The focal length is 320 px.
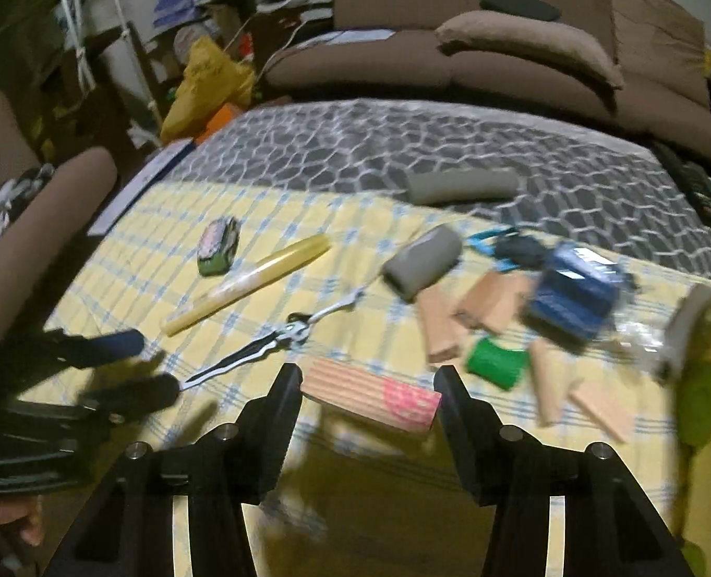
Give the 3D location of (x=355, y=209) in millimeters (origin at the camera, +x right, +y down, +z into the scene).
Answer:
(0, -66, 263)

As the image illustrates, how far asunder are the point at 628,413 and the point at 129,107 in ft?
6.07

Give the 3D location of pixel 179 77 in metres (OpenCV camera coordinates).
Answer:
(-0.917, -1.077, 1.201)

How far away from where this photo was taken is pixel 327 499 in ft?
0.46

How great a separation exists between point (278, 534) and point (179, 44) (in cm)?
179.2

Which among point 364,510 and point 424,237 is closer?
point 364,510

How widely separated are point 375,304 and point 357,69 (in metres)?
0.86

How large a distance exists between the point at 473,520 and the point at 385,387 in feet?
0.31

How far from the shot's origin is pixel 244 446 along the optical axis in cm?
7.2

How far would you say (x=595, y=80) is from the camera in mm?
531

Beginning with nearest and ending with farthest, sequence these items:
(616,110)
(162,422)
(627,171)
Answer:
(162,422) < (627,171) < (616,110)

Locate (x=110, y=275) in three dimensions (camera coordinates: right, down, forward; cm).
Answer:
(-26.4, -1.3, 27.2)

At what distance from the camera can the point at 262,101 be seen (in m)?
0.95

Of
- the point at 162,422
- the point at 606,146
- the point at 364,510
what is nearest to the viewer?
the point at 364,510

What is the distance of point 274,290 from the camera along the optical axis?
22.7 cm

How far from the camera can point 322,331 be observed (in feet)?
0.66

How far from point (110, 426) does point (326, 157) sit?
322mm

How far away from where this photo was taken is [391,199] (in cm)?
27.5

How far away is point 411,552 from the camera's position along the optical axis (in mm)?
117

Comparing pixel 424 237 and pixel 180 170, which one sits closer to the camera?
pixel 424 237

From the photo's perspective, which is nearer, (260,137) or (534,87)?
(260,137)

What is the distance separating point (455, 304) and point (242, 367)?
14.2 cm

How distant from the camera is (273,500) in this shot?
14.0cm
